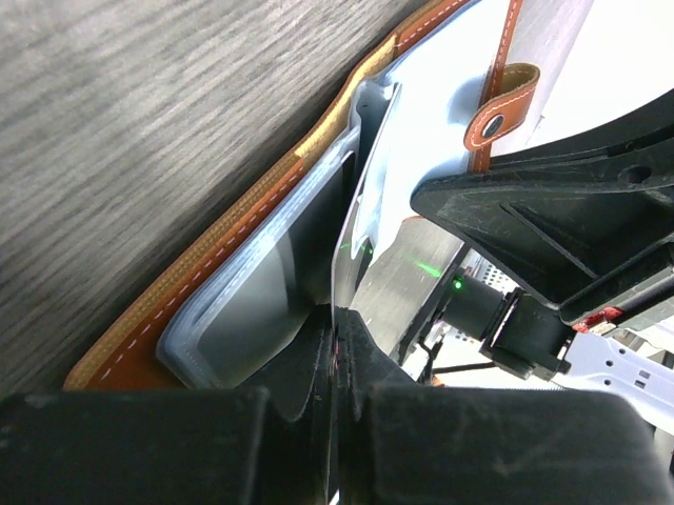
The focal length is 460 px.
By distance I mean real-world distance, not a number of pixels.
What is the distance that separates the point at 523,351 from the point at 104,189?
470 mm

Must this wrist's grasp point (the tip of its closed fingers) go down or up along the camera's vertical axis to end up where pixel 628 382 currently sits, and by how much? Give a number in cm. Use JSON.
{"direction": "down", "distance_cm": 10.5}

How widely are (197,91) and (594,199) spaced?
15.5 cm

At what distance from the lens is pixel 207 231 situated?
0.086 metres

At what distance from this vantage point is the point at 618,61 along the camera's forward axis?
1.780 feet

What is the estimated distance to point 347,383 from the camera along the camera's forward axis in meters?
0.080

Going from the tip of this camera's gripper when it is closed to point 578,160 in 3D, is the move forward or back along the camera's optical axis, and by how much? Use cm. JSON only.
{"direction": "forward", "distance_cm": 2.0}

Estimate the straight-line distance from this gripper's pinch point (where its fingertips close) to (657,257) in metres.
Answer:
0.121

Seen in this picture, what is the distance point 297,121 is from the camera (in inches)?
3.79

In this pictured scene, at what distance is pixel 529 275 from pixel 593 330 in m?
0.035

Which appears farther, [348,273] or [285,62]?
[348,273]

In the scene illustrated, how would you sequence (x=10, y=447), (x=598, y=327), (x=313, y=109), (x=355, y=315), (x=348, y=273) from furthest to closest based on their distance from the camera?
(x=598, y=327) > (x=348, y=273) > (x=355, y=315) > (x=313, y=109) > (x=10, y=447)

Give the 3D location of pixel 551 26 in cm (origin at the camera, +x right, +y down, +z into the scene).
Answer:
(15.4, -16.2, 32.4)

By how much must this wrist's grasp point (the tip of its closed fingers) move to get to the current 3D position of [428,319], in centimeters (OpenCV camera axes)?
(10.2, 5.4, 34.6)

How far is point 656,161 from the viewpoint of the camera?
15.2cm

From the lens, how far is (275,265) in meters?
0.105

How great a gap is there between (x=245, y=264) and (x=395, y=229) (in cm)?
10.7

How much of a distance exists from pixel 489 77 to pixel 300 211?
0.098 meters

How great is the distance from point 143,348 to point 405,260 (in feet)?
0.693

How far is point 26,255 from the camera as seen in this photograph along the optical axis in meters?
0.057

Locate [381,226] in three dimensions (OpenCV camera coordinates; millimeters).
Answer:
(17, -10, 172)

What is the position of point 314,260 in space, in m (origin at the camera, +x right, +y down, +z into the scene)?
(-0.006, 0.002, 0.125)

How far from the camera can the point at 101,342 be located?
7.4 centimetres

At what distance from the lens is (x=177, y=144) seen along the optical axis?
7.0 cm

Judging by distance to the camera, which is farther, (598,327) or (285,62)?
(598,327)

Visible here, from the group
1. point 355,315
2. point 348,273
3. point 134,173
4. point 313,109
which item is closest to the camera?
point 134,173
